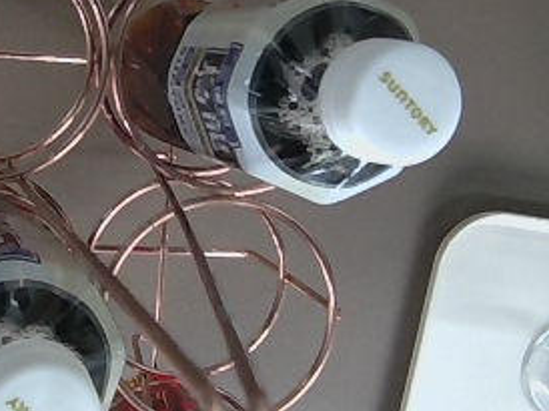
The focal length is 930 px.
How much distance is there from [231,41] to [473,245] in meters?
0.292

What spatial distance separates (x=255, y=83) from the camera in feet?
0.917

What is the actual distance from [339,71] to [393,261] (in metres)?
0.301

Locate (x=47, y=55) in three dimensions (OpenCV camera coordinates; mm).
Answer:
(-115, -76, 461)

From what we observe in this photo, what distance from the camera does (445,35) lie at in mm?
519

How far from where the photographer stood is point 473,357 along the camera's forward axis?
570mm

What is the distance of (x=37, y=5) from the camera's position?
1.490 ft

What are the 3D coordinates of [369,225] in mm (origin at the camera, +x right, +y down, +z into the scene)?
(52, 11, 533)

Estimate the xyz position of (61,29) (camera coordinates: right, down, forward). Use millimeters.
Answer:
(-108, -89, 460)

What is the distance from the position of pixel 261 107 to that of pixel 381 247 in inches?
10.73

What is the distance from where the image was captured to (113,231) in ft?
1.618

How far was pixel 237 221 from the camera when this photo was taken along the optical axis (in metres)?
0.511

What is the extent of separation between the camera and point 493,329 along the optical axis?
1.866ft

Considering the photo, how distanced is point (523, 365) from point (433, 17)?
0.215 m

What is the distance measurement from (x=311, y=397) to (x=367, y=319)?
5.6cm

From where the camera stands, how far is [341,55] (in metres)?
0.259

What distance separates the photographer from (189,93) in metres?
0.325

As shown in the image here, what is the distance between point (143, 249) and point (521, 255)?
22.0cm
